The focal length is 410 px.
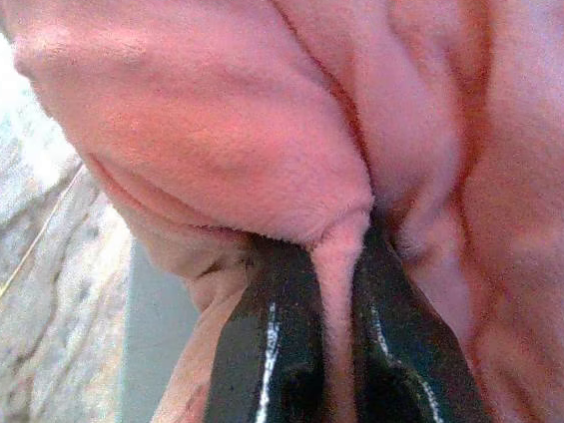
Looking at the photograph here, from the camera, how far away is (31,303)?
45.1cm

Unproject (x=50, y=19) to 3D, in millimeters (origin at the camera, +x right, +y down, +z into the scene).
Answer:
(-44, -36, 77)

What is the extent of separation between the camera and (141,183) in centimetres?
7.9

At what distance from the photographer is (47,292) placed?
0.458 meters

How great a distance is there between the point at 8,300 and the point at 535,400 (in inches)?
20.33

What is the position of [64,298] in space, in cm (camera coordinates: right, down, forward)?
(-24.2, 9.7, 45.7)

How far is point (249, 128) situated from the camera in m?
0.070

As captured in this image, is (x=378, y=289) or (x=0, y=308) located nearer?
(x=378, y=289)

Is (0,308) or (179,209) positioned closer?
(179,209)

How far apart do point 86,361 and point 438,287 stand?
440 millimetres

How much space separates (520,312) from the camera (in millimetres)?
76

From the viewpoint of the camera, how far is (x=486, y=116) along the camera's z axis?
69mm

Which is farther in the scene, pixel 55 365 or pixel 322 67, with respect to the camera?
pixel 55 365

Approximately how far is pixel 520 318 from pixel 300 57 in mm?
65

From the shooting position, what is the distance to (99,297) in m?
0.462

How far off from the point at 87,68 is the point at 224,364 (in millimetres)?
57

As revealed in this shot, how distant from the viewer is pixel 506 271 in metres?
0.076

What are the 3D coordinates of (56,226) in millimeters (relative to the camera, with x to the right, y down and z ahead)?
(-274, 19, 498)

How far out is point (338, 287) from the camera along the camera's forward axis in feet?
0.222

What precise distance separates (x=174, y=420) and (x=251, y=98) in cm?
5.9

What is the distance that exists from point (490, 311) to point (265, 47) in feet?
0.229
